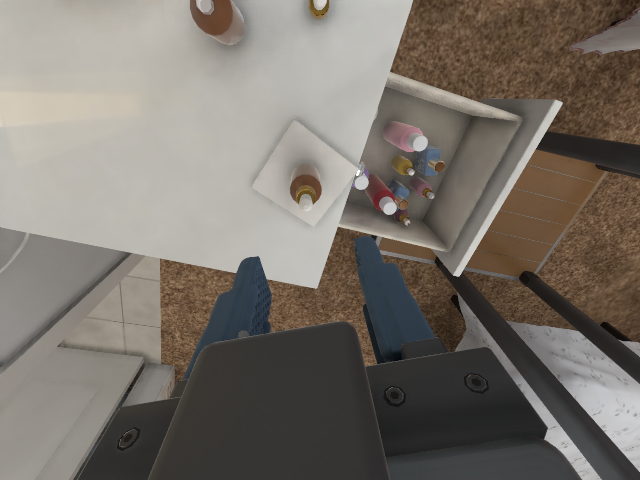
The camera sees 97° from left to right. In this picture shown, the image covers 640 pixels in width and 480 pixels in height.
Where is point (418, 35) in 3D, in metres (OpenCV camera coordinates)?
(0.327, -0.679, 0.933)

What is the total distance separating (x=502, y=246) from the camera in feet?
3.818

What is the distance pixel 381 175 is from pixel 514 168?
25.5 cm

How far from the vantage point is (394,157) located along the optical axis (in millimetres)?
618

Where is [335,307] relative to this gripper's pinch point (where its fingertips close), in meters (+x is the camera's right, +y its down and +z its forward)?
(0.085, 0.333, 1.295)

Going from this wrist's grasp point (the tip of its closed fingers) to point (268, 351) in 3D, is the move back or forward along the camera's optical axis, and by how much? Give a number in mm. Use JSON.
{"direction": "back", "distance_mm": 107}

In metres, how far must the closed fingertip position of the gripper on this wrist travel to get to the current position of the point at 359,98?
0.215

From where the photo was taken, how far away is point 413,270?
1370 mm

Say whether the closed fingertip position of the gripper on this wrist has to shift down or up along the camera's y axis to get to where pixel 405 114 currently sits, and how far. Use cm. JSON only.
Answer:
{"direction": "up", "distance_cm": 27.6}

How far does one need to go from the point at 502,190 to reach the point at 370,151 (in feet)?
0.872

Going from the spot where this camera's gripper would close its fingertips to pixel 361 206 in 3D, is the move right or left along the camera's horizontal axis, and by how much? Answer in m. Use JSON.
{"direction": "right", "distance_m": 0.104}

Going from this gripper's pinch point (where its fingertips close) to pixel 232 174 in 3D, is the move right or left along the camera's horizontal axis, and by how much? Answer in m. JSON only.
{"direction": "left", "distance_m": 0.095}

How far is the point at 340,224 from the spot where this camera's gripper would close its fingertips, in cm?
38.3

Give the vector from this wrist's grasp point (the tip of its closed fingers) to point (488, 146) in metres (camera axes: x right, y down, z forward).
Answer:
(0.318, -0.189, 0.365)

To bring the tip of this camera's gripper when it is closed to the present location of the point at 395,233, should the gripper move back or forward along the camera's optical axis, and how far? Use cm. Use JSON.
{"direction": "forward", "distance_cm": 41.1}

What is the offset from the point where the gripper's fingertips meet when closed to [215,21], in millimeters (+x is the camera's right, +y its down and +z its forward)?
(-73, -178, 52)

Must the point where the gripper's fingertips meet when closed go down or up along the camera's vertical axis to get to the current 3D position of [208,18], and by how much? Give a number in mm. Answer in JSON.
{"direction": "up", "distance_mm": 178}

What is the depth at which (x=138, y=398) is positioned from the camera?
4.585 ft

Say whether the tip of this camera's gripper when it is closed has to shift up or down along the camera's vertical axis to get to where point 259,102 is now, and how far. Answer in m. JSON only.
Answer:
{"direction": "up", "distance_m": 0.157}

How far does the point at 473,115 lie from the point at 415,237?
0.923 ft
